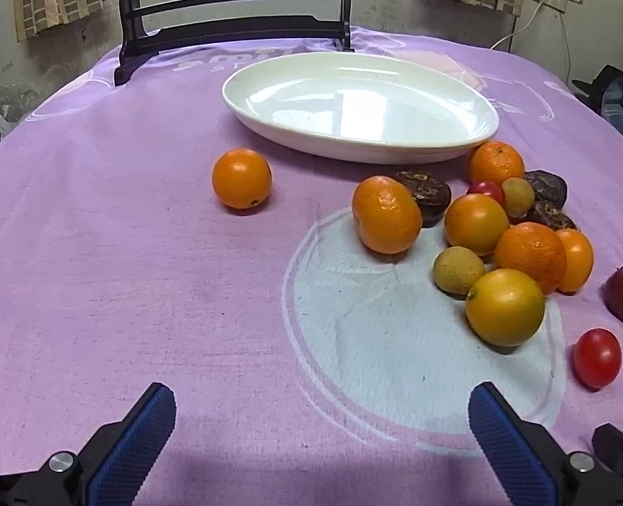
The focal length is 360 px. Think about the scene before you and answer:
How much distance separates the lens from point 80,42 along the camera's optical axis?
0.920m

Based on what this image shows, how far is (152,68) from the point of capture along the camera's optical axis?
18.77 inches

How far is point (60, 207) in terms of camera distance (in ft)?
0.762

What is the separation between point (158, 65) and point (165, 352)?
1.693 ft

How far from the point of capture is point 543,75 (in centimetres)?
51.9

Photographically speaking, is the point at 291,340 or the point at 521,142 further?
the point at 521,142

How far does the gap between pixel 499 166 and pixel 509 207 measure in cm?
3.4

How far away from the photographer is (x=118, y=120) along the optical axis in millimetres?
330

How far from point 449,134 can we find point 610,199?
181 mm

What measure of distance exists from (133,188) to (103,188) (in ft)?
0.099

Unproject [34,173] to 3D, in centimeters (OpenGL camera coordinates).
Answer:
(-27.2, 8.6, -27.0)

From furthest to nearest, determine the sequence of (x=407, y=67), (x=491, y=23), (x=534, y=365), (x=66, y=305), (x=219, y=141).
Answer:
(x=491, y=23) → (x=407, y=67) → (x=219, y=141) → (x=66, y=305) → (x=534, y=365)

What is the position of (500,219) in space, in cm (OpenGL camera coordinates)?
(10.9, 2.1, -18.7)

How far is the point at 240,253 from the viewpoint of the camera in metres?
0.200

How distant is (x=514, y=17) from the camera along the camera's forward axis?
89.1cm

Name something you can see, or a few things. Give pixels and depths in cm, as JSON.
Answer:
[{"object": "white oval dish", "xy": [362, 105], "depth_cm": 33.4}]

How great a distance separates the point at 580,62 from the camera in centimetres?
95.4

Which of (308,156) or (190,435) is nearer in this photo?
(190,435)
